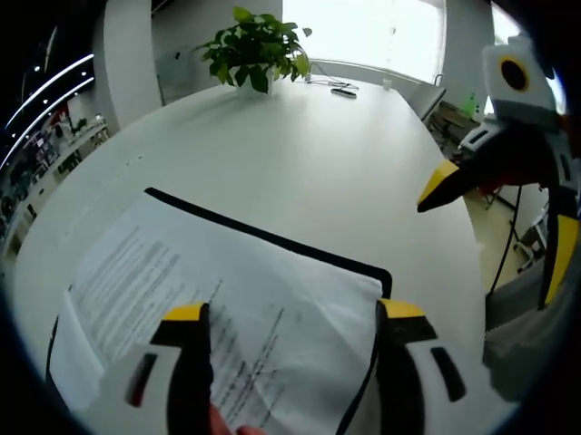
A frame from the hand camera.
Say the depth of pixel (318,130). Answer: The distance from the camera to pixel (318,130) is 33.6 centimetres.
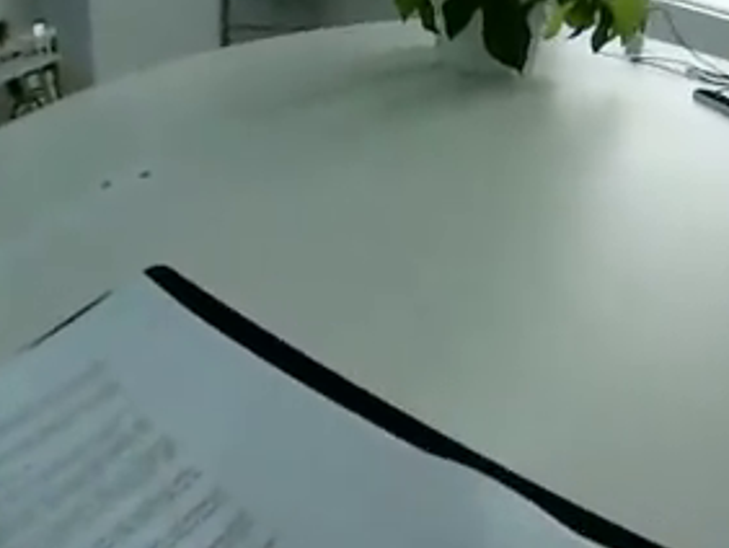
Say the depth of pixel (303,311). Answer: The distance from the camera to pixel (303,311) is 23.9 centimetres.
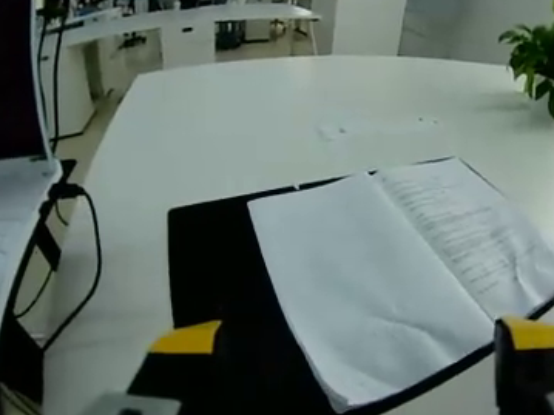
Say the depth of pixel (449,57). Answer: The distance from the camera to pixel (449,57) is 272.6 centimetres.
